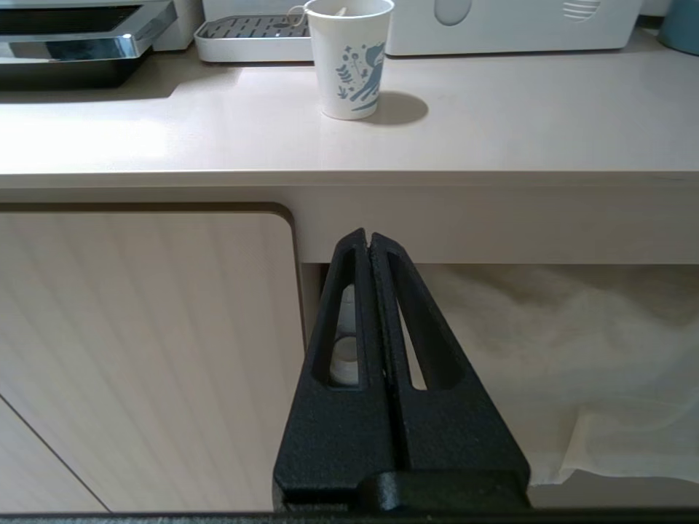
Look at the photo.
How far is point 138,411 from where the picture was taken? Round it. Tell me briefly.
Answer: Relative to the camera, point 138,411 sits at a depth of 60 cm.
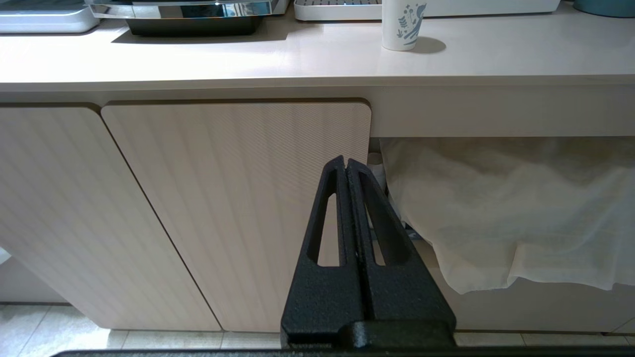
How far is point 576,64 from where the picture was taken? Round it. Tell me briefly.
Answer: Relative to the camera, point 576,64 sits at a depth of 45 cm.
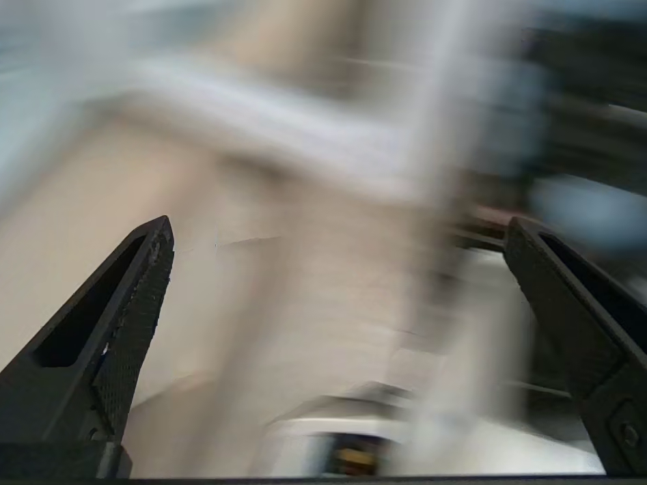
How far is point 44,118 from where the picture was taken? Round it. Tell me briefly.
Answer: Relative to the camera, point 44,118 sits at a depth of 47 cm.
